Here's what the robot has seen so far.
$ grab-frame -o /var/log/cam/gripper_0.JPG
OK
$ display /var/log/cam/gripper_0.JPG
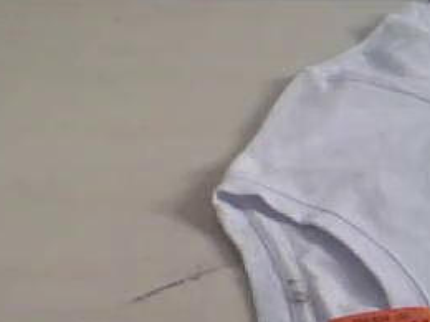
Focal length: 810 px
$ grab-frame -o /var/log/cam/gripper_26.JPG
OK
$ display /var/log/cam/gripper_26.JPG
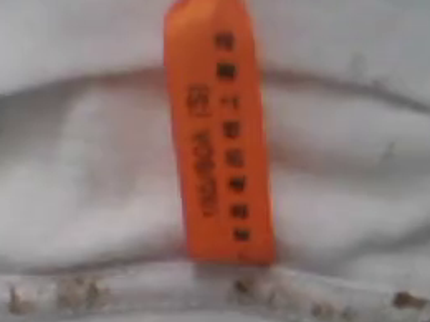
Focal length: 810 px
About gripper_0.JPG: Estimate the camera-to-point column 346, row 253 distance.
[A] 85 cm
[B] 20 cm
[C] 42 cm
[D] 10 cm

[C]

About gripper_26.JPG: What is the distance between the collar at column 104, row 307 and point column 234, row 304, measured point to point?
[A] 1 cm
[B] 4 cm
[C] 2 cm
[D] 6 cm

[C]

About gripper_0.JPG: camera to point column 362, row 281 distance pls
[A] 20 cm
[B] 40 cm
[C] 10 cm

[B]

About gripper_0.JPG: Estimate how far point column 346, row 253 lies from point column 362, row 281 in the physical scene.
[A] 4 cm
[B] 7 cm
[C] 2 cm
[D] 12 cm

[C]

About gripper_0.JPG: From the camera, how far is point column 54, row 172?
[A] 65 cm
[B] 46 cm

[B]

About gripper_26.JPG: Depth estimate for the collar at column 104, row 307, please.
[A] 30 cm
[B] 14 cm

[B]

